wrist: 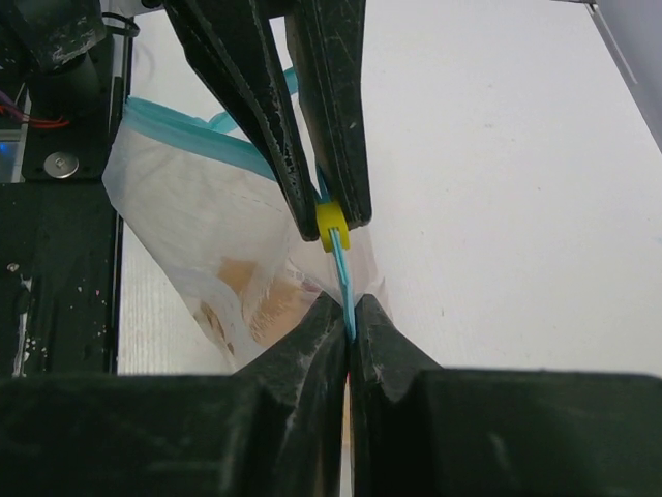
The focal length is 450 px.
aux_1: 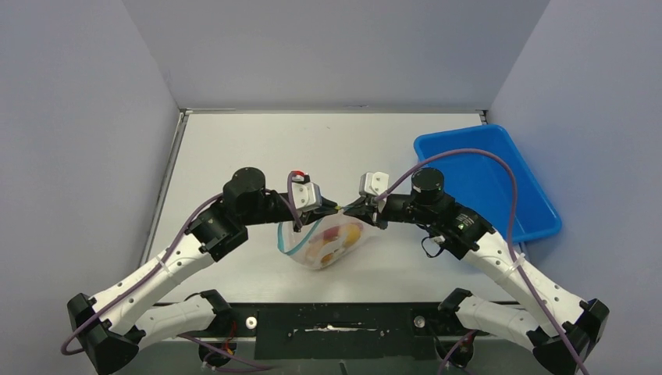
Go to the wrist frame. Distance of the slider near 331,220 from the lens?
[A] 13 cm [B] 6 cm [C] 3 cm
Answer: A
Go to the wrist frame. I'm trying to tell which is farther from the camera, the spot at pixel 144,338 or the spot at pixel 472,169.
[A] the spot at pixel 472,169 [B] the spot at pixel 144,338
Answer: A
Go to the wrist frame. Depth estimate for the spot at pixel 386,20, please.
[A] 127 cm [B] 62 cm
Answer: B
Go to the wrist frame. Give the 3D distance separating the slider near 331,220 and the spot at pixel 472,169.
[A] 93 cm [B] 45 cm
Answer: B
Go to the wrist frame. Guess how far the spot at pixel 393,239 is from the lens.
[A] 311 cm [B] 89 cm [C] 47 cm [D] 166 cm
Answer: C
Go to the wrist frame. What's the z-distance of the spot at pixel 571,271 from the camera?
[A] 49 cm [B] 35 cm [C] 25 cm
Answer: A
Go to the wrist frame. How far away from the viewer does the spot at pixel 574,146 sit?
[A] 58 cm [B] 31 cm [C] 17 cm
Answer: A
